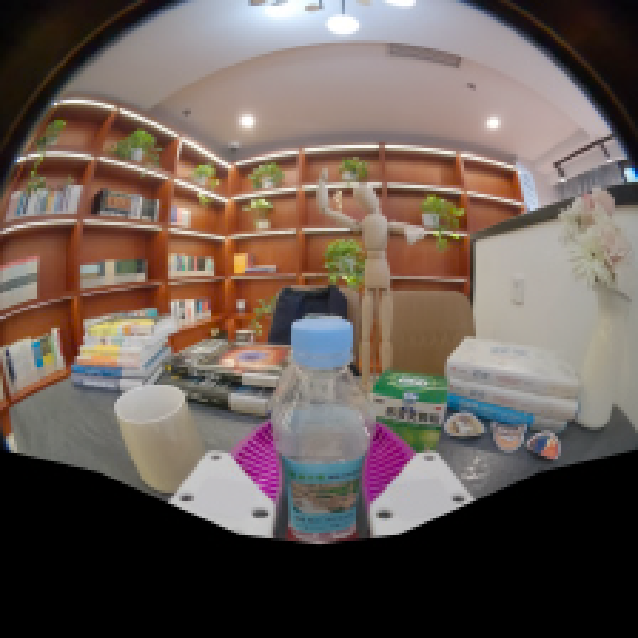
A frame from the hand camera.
**Given the pale cup at column 155, row 437 and the green packet at column 417, row 405, return the one farther from the camera.**
The green packet

**I'd like the distance from the camera to the spot at pixel column 246, row 414. I need it in centimeters. Round it. Don't use digits.**
Thirty-four centimetres

**Measure the spot at pixel column 158, row 411 to the green packet at column 417, row 405, straight line. I need it in centimeters. Round it. Don't use digits.**
Twenty-eight centimetres

**From this vantage point, how far off is the white box at column 514, row 374, in centimeters? Round it. Don't use digits.**
Twenty-five centimetres

**How far off is the spot at pixel column 499, row 431 from whoever took this picture, in centimeters? Round it. Don't use digits.**
Twenty-four centimetres

**Checking: how far is the spot at pixel column 377, row 403 from my camera right now, in centimeters? Round it. Don't use digits.**
Twenty-five centimetres

**In this image, which is closer: the spot at pixel column 306, row 482 or the spot at pixel column 158, row 411?**
The spot at pixel column 306, row 482

